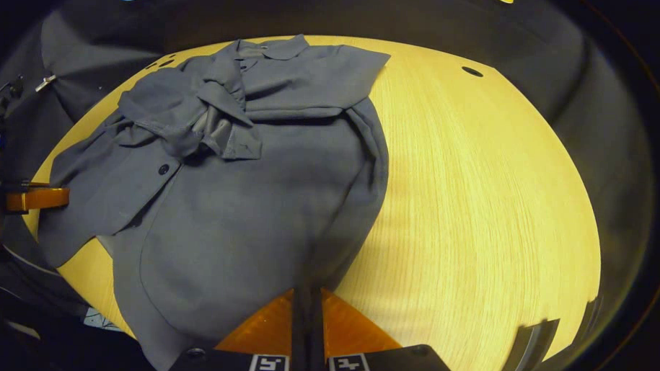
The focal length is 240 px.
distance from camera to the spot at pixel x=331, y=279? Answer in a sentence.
The camera is 0.145 m from the spot at pixel x=331, y=279.
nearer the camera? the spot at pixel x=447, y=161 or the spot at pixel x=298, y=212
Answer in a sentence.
The closer one is the spot at pixel x=298, y=212.
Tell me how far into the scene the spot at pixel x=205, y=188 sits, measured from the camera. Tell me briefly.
0.191 m from the camera.
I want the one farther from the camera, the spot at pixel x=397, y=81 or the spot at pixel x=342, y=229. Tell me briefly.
Probably the spot at pixel x=397, y=81.
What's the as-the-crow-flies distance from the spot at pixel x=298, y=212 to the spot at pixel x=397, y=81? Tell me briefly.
Estimated: 0.302 m.
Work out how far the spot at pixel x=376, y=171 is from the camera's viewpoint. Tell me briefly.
0.203 m.
